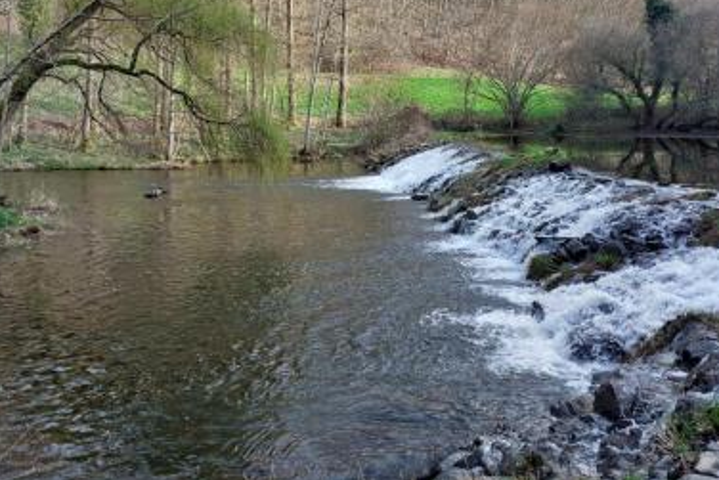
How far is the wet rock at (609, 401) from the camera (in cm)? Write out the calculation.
Opposite edges: (608, 381), (608, 420)
Physical span ≈ 32.2 cm
Span in pixels = 420 - 381 = 39 px
Focal length ≈ 780 px
Depth = focal length * physical span / span in pixels = 780 * 32.2 / 39 = 644.0 cm
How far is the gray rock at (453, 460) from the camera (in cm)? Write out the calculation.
Opposite edges: (441, 469), (469, 452)
Physical span ≈ 24.1 cm
Span in pixels = sqrt((469 - 441)^2 + (469 - 452)^2) = 33 px
Depth = focal length * physical span / span in pixels = 780 * 24.1 / 33 = 569.6 cm
